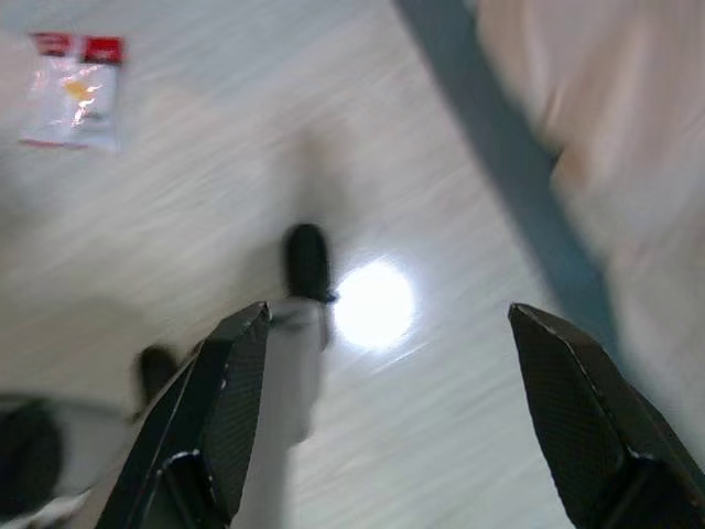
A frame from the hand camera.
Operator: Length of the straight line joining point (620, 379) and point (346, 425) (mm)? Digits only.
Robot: 572
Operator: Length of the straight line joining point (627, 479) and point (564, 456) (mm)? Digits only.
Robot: 16
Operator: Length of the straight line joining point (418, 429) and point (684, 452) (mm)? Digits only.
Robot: 582
